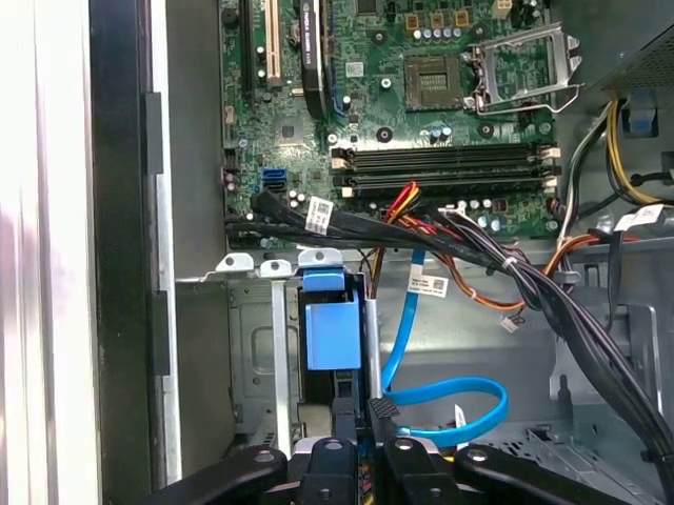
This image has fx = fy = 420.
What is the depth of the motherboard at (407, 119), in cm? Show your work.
True span ≈ 24.2 cm
Opposite edges: (223, 119), (552, 119)
Span in the image = 552 - 223 = 329 px
Depth = focal length × true span / span in the image = 420 × 24.2 / 329 = 30.9 cm
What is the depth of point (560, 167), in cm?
28.7
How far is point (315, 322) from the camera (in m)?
0.166
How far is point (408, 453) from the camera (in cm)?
11.0
